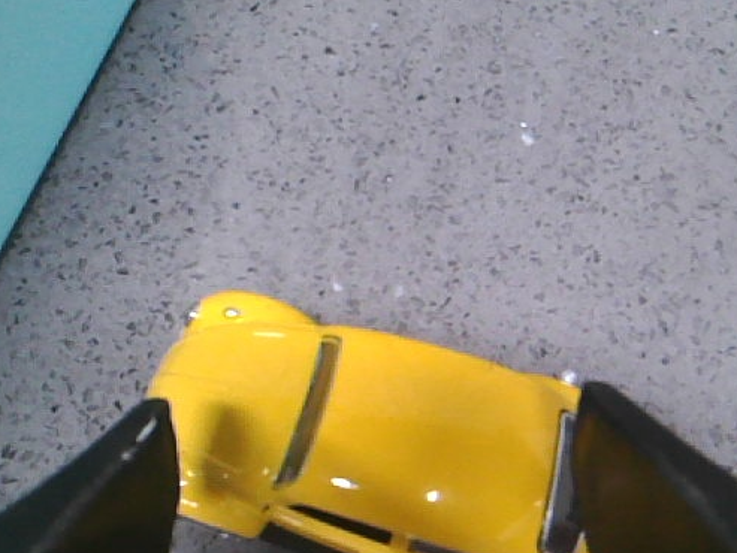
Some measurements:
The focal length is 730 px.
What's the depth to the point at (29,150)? ~179 mm
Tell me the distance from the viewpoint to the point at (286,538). ~157 mm
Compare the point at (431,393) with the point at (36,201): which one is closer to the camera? the point at (431,393)
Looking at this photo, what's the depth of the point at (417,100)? ~208 mm
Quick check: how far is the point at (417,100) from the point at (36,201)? ~105 mm
